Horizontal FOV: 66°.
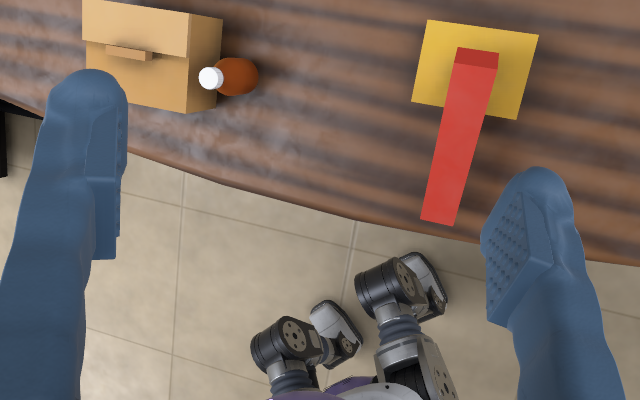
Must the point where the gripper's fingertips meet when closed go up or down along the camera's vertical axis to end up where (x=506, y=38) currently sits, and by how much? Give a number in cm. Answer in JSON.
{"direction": "up", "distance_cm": 18.2}

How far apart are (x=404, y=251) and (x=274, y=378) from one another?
547 mm

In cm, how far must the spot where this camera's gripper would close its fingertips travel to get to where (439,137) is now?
46.1

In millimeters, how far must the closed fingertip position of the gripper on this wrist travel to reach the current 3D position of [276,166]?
629

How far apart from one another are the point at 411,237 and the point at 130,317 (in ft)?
3.68

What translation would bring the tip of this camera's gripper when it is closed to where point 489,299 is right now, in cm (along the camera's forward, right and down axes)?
(-1.4, 4.1, 3.4)

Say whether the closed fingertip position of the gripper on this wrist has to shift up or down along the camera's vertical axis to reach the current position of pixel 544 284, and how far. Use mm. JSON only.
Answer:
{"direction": "down", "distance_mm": 28}

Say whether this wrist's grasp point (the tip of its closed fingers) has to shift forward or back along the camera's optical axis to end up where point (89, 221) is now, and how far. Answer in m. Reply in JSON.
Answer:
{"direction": "back", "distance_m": 0.046}

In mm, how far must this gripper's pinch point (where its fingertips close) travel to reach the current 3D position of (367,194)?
601

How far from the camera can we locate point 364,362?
5.450ft

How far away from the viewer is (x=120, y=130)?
4.41 inches

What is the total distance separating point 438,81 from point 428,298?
0.90 meters

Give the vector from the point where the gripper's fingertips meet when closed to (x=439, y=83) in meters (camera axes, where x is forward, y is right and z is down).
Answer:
(0.482, 0.149, -0.136)

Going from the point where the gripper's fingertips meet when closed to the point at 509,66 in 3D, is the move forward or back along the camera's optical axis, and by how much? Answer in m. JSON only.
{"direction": "forward", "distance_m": 0.456}

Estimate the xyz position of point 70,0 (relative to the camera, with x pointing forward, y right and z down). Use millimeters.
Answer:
(779, -394, -315)

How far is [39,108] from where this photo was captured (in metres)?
0.85

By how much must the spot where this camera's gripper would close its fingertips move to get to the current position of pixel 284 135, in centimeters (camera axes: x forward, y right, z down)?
(60.7, -5.4, -8.7)

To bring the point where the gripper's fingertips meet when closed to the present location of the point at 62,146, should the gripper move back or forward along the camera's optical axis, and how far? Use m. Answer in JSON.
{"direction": "back", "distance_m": 0.038}

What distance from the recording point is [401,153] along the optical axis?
70.3 centimetres

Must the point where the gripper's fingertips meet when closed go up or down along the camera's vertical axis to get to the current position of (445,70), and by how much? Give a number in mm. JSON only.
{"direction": "up", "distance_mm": 151}
